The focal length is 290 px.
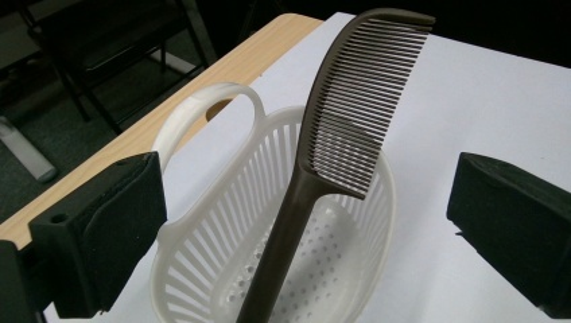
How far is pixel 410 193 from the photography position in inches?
9.94

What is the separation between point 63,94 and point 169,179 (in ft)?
5.108

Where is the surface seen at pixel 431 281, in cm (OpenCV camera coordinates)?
(10.4, 8.6, 20.7)

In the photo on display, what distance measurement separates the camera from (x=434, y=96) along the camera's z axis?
325mm

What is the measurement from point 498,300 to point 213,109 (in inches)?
12.23

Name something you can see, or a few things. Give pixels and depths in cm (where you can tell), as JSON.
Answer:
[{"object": "dark brown comb", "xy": [350, 121]}, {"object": "white slatted basket", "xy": [202, 268], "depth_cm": 17.0}]

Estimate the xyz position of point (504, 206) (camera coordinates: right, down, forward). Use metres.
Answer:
(0.055, 0.011, 0.073)

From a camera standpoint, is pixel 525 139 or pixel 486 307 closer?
pixel 486 307

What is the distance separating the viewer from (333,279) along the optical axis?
209 millimetres

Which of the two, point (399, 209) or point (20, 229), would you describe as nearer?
point (399, 209)

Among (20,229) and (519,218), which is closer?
(519,218)

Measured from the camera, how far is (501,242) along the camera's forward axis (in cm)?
7.5

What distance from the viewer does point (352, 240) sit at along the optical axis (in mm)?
226

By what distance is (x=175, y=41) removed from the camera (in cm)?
165.9

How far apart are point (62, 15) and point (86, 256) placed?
50.39 inches

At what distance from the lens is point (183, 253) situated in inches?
5.88

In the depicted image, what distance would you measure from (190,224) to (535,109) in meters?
0.358

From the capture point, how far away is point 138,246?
78mm
